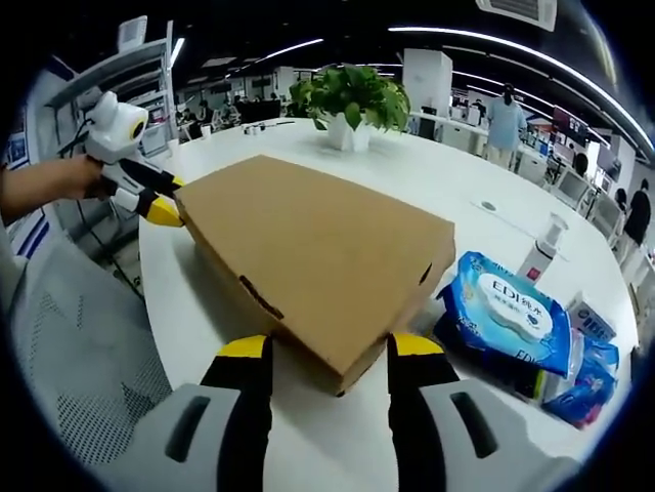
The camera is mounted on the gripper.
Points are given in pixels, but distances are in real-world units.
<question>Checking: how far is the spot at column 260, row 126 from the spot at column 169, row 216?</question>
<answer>Roughly 43.0in.</answer>
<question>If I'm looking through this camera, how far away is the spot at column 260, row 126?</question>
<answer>About 42.0in from the camera.</answer>
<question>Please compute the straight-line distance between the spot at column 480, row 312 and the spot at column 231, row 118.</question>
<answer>247.1in or so.</answer>
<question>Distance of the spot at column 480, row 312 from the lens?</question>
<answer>5.8in from the camera.</answer>
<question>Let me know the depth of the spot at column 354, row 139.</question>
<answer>The spot at column 354, row 139 sits about 24.4in away.</answer>
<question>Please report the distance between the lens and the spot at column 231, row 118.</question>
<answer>That's 184.4in.</answer>
